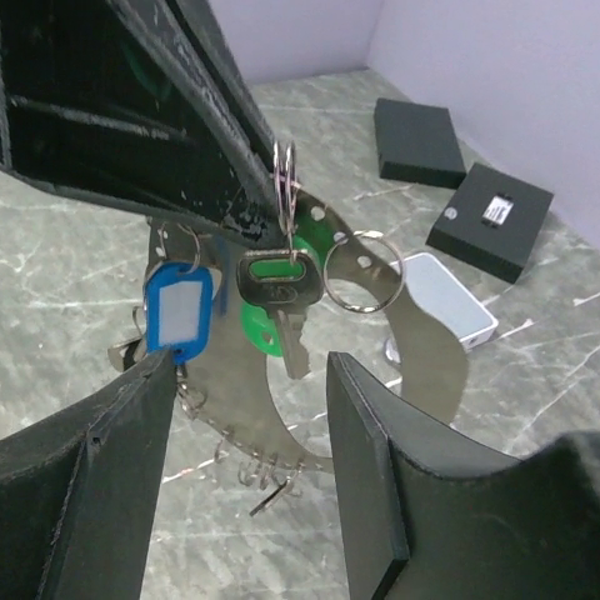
Operator: From the camera's view, to reach the blue tag, which way must the key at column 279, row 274 travel horizontally? Answer in JSON.
Robot: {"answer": "left"}
Operator: would the gripper's fingertips end up beyond the key after going 1.3 cm forward? Answer in JSON.
Robot: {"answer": false}
